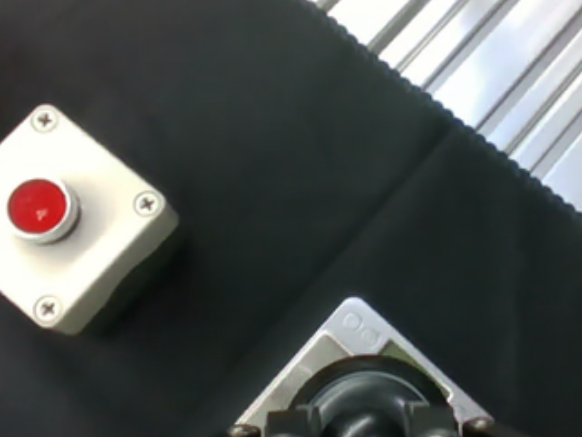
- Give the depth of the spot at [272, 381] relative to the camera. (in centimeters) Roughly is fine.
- About 43cm
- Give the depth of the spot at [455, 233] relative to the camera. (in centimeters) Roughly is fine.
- About 44cm
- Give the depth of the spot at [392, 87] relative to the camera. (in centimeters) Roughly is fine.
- About 46cm
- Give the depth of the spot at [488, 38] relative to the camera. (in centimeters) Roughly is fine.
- About 47cm
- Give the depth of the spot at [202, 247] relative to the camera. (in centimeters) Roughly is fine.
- About 44cm
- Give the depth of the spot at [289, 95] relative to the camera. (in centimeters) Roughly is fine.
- About 46cm
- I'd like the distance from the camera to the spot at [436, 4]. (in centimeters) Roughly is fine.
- About 48cm
